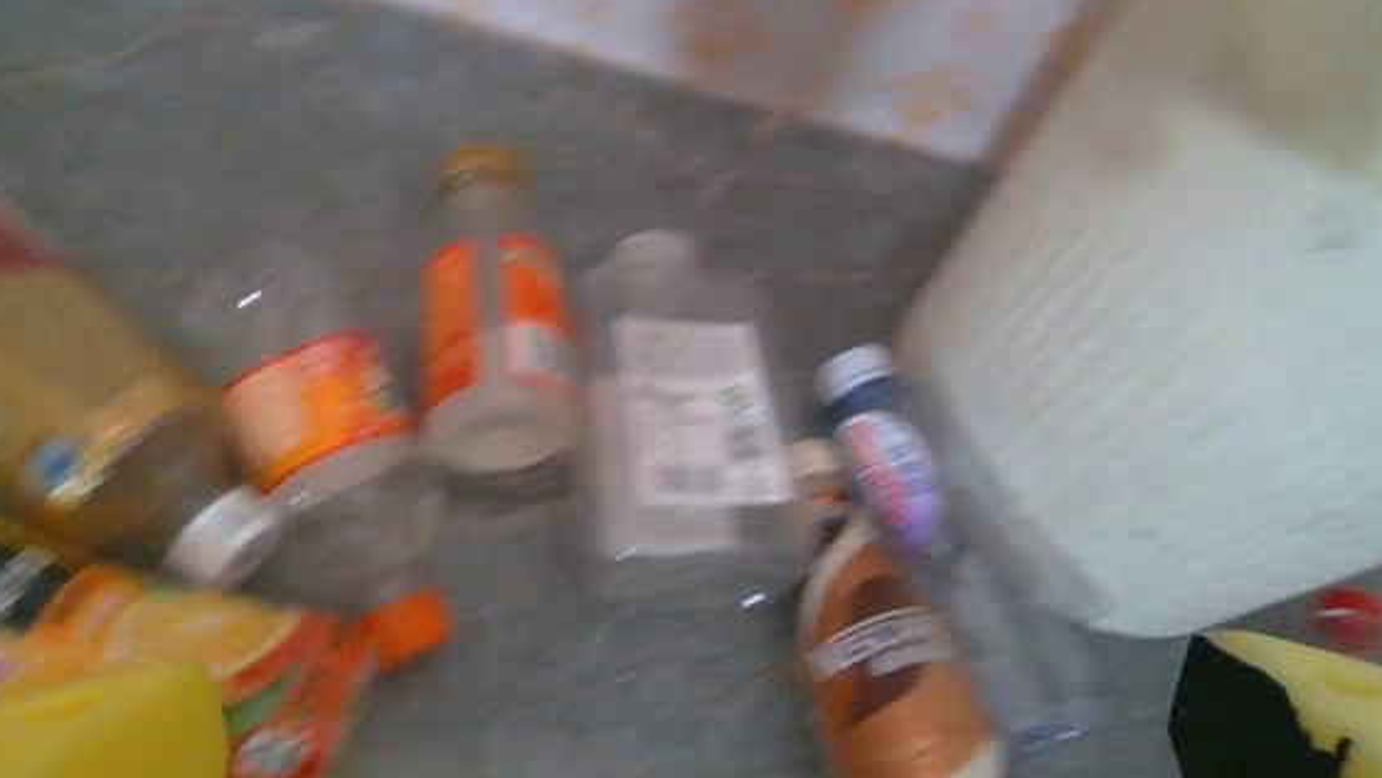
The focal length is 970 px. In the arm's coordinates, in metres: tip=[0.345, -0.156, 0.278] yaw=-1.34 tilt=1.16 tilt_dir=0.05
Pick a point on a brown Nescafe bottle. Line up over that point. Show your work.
Brown Nescafe bottle: at (917, 757)
Where the gripper would land: below the picture
Gap right in the picture ≈ 0.157 m
Gap up in the picture ≈ 0.058 m
Picture right, in the arm's axes = (cos(yaw), sin(yaw)) = (cos(-1.34), sin(-1.34)) = (0.229, -0.973)
Picture up, in the arm's axes = (-sin(yaw), cos(yaw)) = (0.973, 0.229)
Move = gap right × picture right + gap up × picture up = 0.157 × (0.229, -0.973) + 0.058 × (0.973, 0.229) = (0.092, -0.139) m
Goal = tip + move = (0.345, -0.156) + (0.092, -0.139) = (0.437, -0.295) m
Distance to move = √(0.092² + (-0.139)²) = 0.167 m
Lined up before the move (within 0.02 m)? 0.167 ≥ 0.02, so no
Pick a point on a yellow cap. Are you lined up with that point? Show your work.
Yellow cap: at (479, 161)
Where the gripper would land: below the picture
Gap right in the picture ≈ -0.019 m
Gap up in the picture ≈ 0.300 m
Picture right, in the arm's axes = (cos(yaw), sin(yaw)) = (cos(-1.34), sin(-1.34)) = (0.229, -0.973)
Picture up, in the arm's axes = (-sin(yaw), cos(yaw)) = (0.973, 0.229)
Move = gap right × picture right + gap up × picture up = -0.019 × (0.229, -0.973) + 0.300 × (0.973, 0.229) = (0.288, 0.087) m
Goal = tip + move = (0.345, -0.156) + (0.288, 0.087) = (0.633, -0.069) m
Distance to move = √(0.288² + 0.087²) = 0.301 m
Lined up (within 0.02 m)? 0.301 ≥ 0.02, so no
